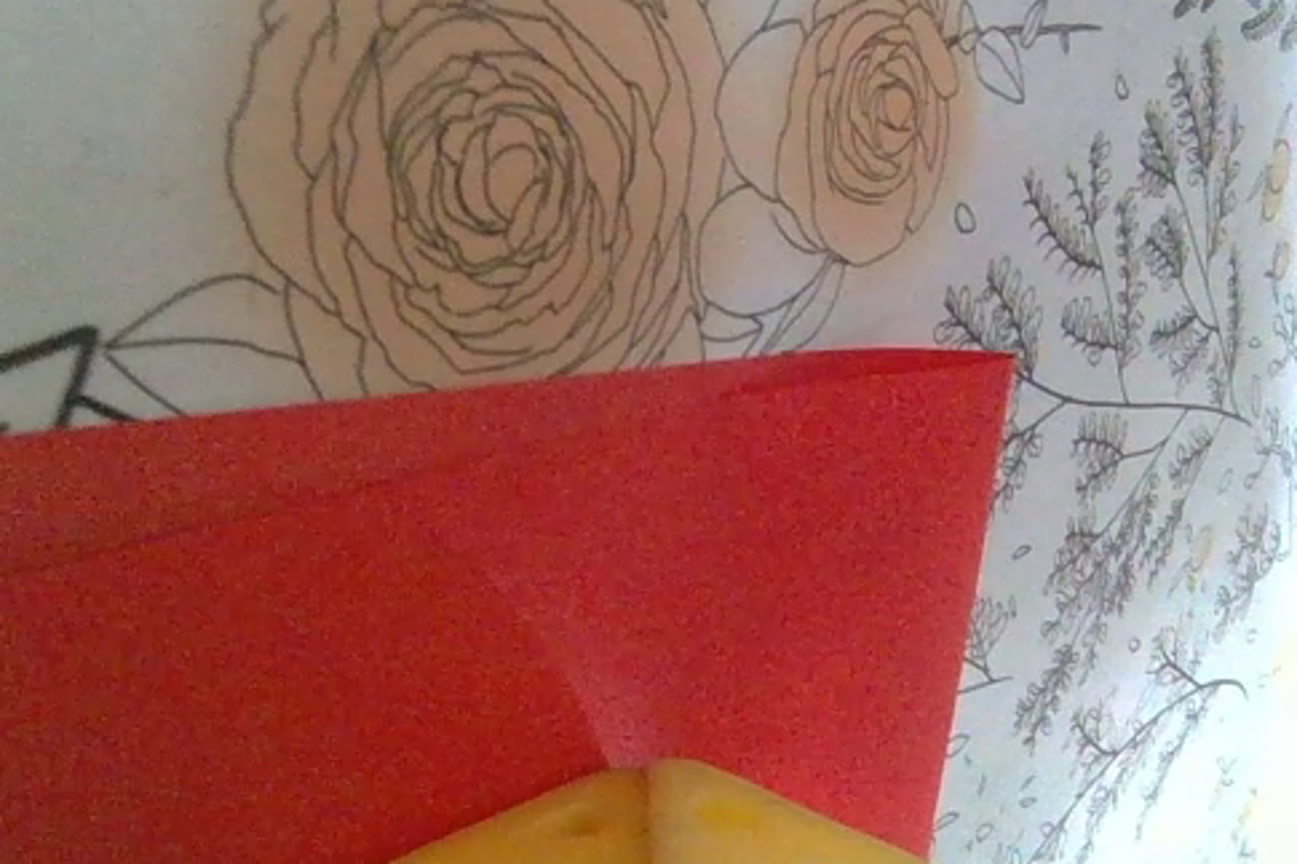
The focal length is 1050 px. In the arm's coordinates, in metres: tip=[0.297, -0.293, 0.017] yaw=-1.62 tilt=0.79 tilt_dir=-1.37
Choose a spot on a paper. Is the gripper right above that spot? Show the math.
Paper: pixel (70, 771)
Spot straight below the gripper: (634, 809)
Gap right in the image ≈ -0.043 m
Gap up in the image ≈ 0.023 m
Image right, in the arm's axes = (cos(yaw), sin(yaw)) = (cos(-1.62), sin(-1.62)) = (-0.049, -0.999)
Image up, in the arm's axes = (-sin(yaw), cos(yaw)) = (0.999, -0.049)
Move = gap right × image right + gap up × image up = -0.043 × (-0.049, -0.999) + 0.023 × (0.999, -0.049) = (0.025, 0.042) m
Goal = tip + move = (0.297, -0.293) + (0.025, 0.042) = (0.322, -0.251) m
Distance to move = √(0.025² + 0.042²) = 0.049 m
Lined up (within 0.02 m)? 0.049 ≥ 0.02, so no
